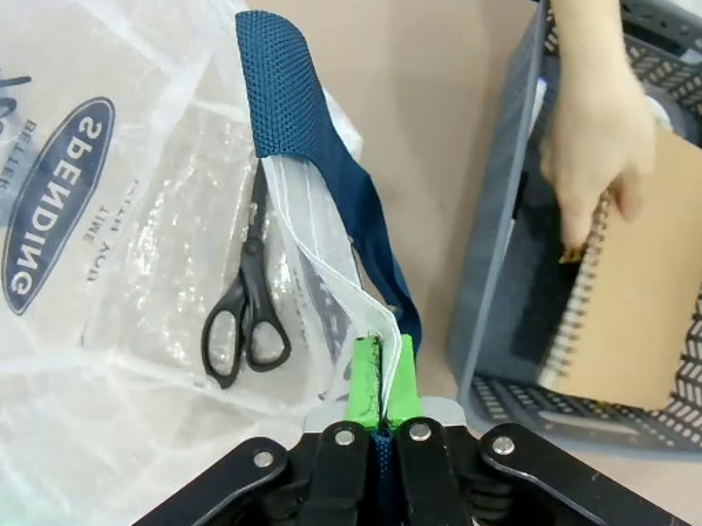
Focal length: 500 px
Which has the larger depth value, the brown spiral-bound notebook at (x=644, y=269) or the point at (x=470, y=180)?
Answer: the point at (x=470, y=180)
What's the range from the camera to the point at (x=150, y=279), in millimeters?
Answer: 401 millimeters
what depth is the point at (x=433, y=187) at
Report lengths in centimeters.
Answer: 40.8 centimeters
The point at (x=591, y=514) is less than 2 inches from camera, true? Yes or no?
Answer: no
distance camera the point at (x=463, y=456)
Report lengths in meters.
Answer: 0.098 meters
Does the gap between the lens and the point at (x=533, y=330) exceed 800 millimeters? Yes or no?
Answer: no
